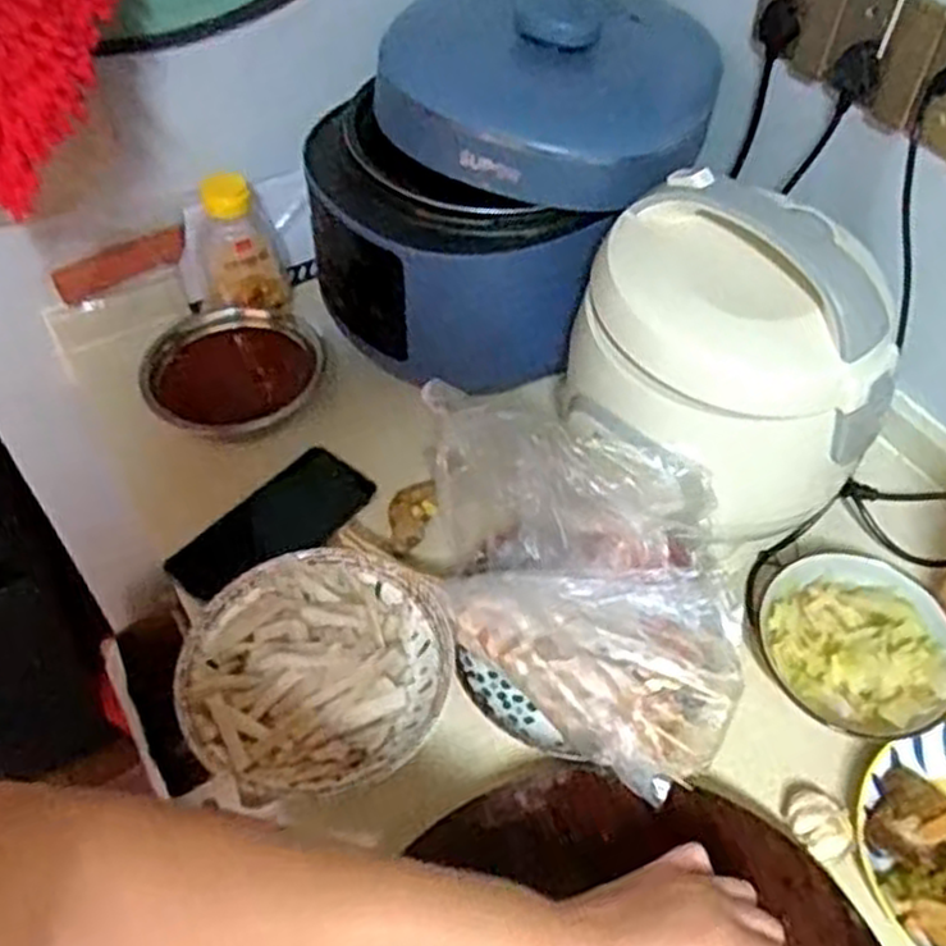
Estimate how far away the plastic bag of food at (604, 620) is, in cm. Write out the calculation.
Edge pixels: (546, 384), (602, 771)
Actual span ~ 26.3 cm
Span in the image = sqrt((602 - 546)**2 + (771 - 384)**2) = 391 px
Focal length ~ 930 px
Distance from the camera = focal length * actual span / span in the image = 930 * 26.3 / 391 = 62.6 cm
